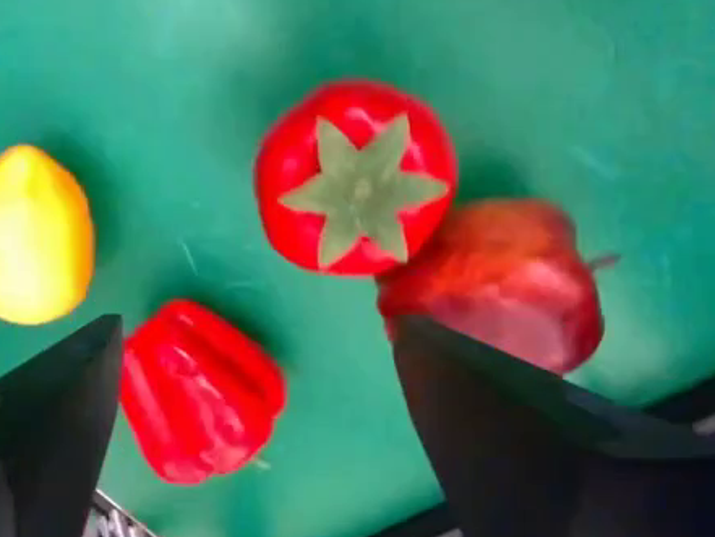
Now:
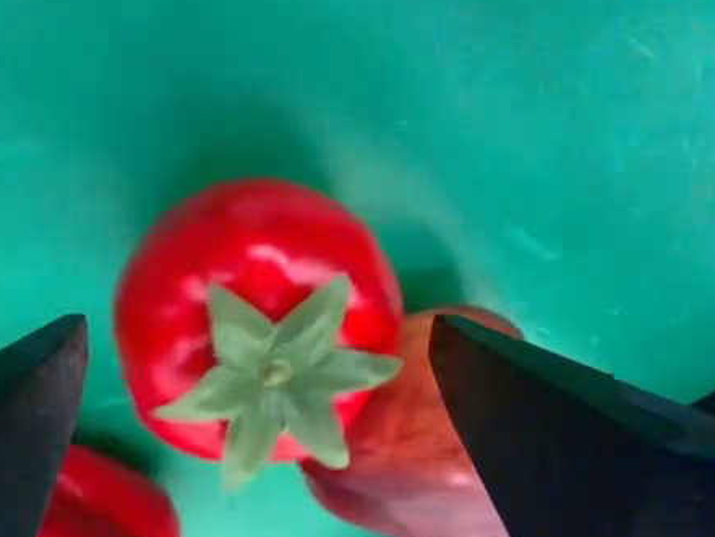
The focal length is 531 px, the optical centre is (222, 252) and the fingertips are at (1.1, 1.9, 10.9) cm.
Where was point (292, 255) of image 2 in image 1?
[375, 116]
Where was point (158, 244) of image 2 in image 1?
[288, 119]
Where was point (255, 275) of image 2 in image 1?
[349, 125]
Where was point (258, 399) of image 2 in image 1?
[348, 205]
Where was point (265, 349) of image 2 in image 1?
[353, 169]
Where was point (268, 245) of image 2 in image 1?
[359, 108]
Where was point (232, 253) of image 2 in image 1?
[334, 111]
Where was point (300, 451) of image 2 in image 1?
[376, 255]
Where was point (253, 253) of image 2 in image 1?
[349, 112]
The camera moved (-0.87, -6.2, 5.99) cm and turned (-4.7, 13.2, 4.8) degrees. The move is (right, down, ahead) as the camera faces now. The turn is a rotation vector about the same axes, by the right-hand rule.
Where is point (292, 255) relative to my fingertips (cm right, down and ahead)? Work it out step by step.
In image 1: (375, 116)
Lens distortion: small
Without the rotation = (375, 116) rotated by (4.7, -13.2, -4.8) degrees = (237, 67)
Shift in y = 67 - 255 = -188 px
Pixels from centre = 67 - 252 = -185 px
Depth = (focal length * move down - pixels from centre * move ahead) / shift = (531 * (-6.2) - (-185) * 5.99) / (-188) = (-3292.2 - (-1108.15)) / (-188) = -2184.05 / (-188) = 11.6 cm
Right of the camera = (x - centre x) * depth / focal length = (292 - 222) * 11.6 / 531 = 1.5 cm
Down from the camera = (y - centre y) * depth / focal length = (255 - 252) * 11.6 / 531 = 0.1 cm
From the fingertips = (right, down, depth) - fingertips = (1.5, 0.1, 11.6) - (1.1, 1.9, 10.9) = (0.4, -1.8, 0.7) cm
Would closing now pinch that exact spot? maybe
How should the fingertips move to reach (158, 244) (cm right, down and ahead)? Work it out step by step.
In image 1: (288, 119)
Lens distortion: small
Without the rotation = (288, 119) rotated by (4.7, -13.2, -4.8) degrees = (152, 71)
Shift in y = 71 - 244 = -173 px
Pixels from centre = 71 - 252 = -181 px
Depth = (focal length * move down - pixels from centre * move ahead) / shift = (531 * (-6.2) - (-181) * 5.99) / (-173) = (-3292.2 - (-1084.19)) / (-173) = -2208.01 / (-173) = 12.8 cm
Right of the camera = (x - centre x) * depth / focal length = (158 - 222) * 12.8 / 531 = -1.5 cm
Down from the camera = (y - centre y) * depth / focal length = (244 - 252) * 12.8 / 531 = -0.2 cm
From the fingertips = (right, down, depth) - fingertips = (-1.5, -0.2, 12.8) - (1.1, 1.9, 10.9) = (-2.6, -2.1, 1.9) cm
Would closing now pinch that exact spot? no
